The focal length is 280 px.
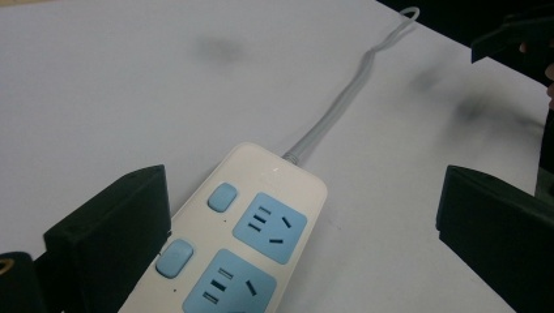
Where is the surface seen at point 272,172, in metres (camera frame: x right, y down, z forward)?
(-0.003, 0.011, 0.192)

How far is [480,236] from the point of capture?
0.238 feet

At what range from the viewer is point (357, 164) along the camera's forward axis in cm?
25.4

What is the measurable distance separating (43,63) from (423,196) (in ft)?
1.165

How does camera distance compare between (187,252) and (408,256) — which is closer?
(187,252)

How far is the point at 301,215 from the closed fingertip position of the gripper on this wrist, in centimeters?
6.8

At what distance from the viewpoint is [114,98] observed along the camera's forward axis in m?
0.241

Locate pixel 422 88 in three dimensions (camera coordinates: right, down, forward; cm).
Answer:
(18.9, -8.9, 36.6)

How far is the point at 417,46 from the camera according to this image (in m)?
0.444

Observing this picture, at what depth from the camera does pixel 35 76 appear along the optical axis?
23.7 cm

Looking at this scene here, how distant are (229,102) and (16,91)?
0.167m

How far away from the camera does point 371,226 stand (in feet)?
0.711

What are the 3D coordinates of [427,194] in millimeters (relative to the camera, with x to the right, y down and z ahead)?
(134, 34, 250)

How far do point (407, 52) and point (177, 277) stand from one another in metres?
0.430

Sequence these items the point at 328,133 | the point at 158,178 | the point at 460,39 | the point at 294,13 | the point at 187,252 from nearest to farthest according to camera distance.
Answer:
the point at 158,178
the point at 187,252
the point at 328,133
the point at 294,13
the point at 460,39

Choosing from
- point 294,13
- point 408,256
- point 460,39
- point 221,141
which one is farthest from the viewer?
point 460,39

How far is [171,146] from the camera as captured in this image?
8.77 inches

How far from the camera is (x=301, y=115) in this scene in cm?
28.0

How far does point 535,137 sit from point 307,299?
369 millimetres

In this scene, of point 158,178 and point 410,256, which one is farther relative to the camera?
point 410,256

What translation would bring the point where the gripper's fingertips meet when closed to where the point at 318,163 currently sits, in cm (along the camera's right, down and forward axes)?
(2.6, -0.1, 13.2)

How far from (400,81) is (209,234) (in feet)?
1.046

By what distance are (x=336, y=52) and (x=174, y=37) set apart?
20.2 cm

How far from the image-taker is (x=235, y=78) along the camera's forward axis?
29.3 centimetres

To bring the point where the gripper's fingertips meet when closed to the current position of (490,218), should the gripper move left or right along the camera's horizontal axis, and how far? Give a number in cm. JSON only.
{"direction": "right", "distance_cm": 4.3}

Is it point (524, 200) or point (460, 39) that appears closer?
point (524, 200)

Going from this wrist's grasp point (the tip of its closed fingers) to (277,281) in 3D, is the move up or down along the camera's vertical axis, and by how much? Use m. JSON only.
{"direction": "down", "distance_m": 0.057}
